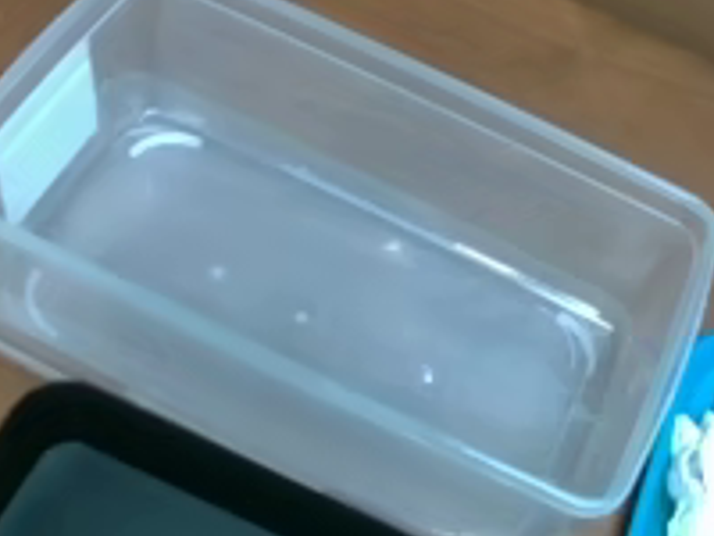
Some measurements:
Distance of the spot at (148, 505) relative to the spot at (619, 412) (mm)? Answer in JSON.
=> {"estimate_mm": 219}
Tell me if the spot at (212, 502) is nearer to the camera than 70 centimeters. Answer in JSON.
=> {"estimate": true}
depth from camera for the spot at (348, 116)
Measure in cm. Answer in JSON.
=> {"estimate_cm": 60.2}
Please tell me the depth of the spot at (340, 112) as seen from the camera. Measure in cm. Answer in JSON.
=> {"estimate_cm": 60.1}
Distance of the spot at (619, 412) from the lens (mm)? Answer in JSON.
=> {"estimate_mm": 528}
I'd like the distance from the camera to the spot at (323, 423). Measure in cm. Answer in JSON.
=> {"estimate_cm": 47.9}
